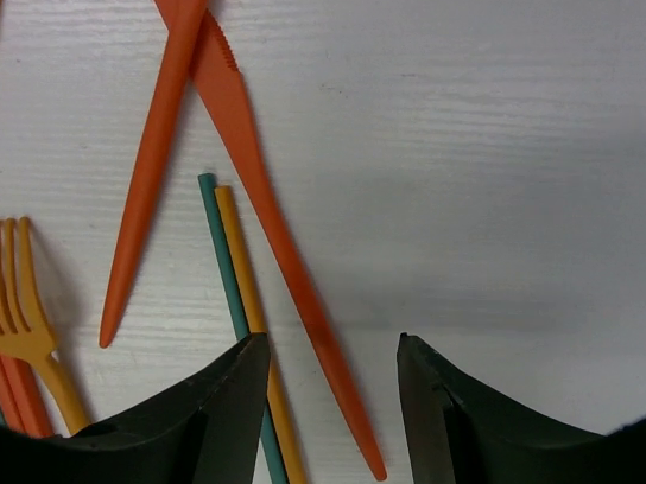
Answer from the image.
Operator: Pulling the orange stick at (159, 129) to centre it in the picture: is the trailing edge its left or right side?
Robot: Left
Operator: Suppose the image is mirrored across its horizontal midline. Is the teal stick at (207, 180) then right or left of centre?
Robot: Left
